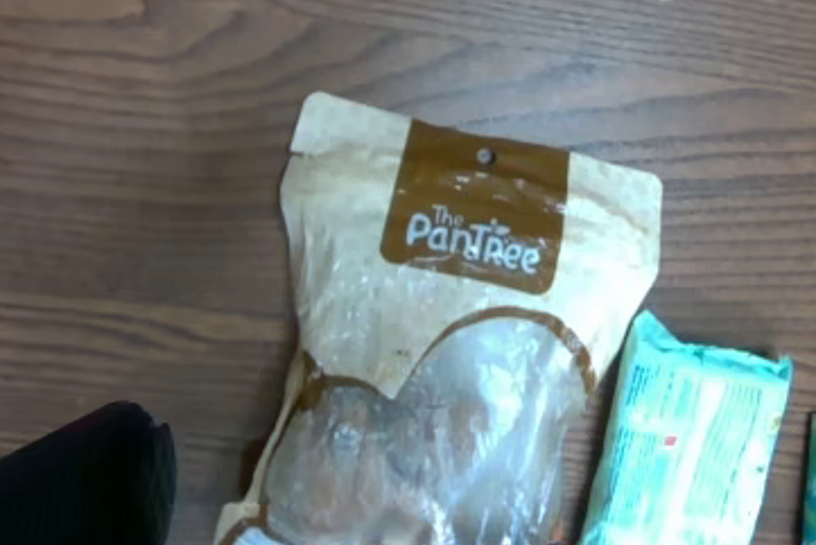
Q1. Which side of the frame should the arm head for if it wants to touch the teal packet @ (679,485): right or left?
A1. Right.

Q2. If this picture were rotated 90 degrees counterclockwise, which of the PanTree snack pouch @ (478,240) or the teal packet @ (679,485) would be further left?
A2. The PanTree snack pouch.

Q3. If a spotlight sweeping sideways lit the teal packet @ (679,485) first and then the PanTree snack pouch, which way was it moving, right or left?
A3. Left.

